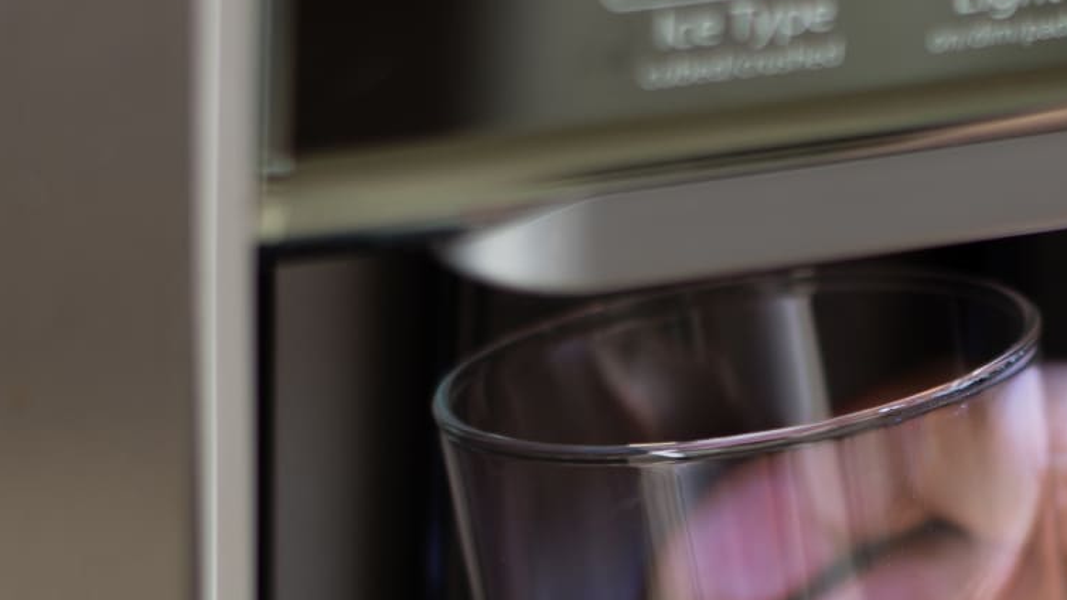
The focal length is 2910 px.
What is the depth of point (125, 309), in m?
0.27
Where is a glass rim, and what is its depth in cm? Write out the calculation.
Pixel: (745, 440)
Edges: (435, 406), (1037, 326)
Apparent span = sqrt((1037 - 435)^2 + (406 - 326)^2) = 607 px
Physical span: about 7.4 cm
Depth = focal length * physical span / apparent span = 2910 * 7.4 / 607 = 35.5 cm
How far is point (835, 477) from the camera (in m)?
0.34
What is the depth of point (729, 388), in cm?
37.9
